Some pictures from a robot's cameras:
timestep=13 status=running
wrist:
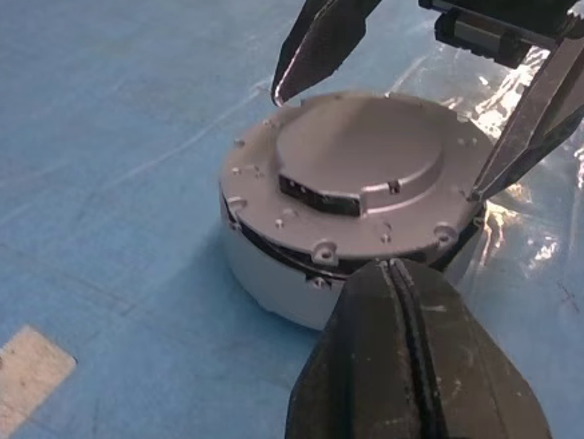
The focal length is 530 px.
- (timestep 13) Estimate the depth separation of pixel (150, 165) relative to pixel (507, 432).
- About 18.5cm.
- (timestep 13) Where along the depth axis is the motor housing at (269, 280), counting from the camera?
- About 16.2cm.
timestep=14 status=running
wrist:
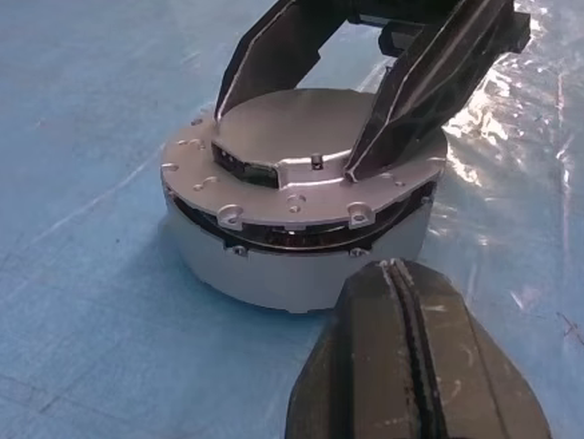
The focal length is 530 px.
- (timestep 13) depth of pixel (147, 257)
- About 20.2cm.
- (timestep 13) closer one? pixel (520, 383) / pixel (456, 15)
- Pixel (520, 383).
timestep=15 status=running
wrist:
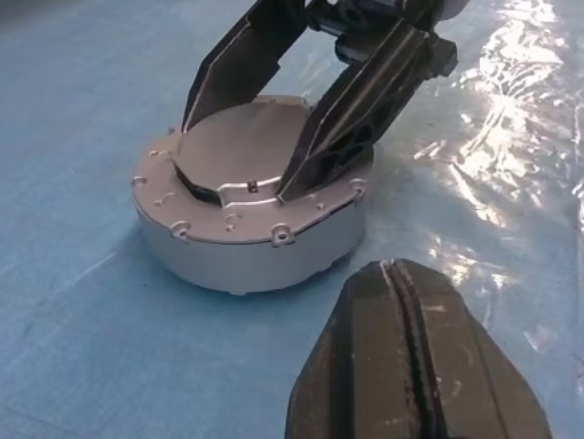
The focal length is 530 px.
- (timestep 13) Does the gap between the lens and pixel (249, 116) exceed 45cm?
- No.
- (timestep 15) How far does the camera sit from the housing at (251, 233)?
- About 17.5cm.
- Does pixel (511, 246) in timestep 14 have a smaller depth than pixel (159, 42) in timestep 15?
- Yes.
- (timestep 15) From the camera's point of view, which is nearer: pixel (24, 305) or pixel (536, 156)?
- Pixel (24, 305).
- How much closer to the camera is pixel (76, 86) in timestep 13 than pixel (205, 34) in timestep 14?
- 4.7cm.
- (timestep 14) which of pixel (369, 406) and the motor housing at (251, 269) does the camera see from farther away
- The motor housing at (251, 269).
